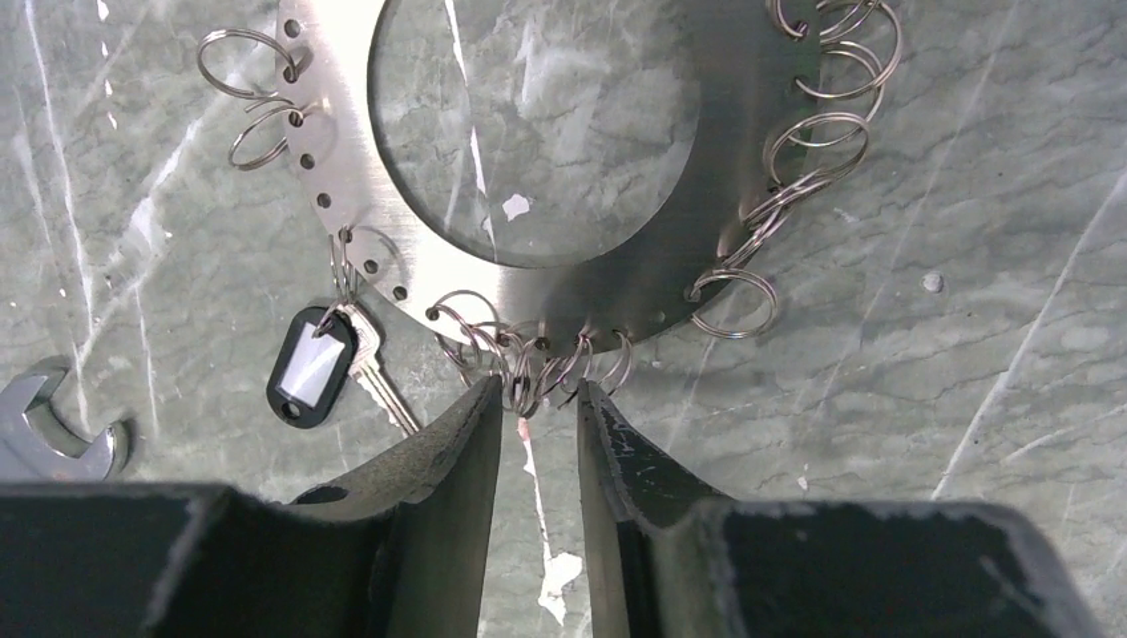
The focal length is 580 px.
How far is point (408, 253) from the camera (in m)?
0.17
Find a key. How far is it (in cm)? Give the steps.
Pixel: (366, 371)
Edge pixels: (344, 306), (395, 425)
Span in the image = √((395 − 344)² + (425 − 306)²) = 129 px
Actual span ≈ 4.3 cm
Distance = focal length × actual span ÷ span in the image = 580 × 4.3 ÷ 129 = 19.3 cm
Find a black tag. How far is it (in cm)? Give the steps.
Pixel: (315, 358)
Edge pixels: (279, 356), (345, 381)
Span in the image = √((345 − 279)² + (381 − 356)²) = 71 px
Actual span ≈ 2.3 cm
Distance = focal length × actual span ÷ span in the image = 580 × 2.3 ÷ 71 = 18.8 cm
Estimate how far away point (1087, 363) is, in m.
0.15
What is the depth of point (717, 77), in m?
0.14
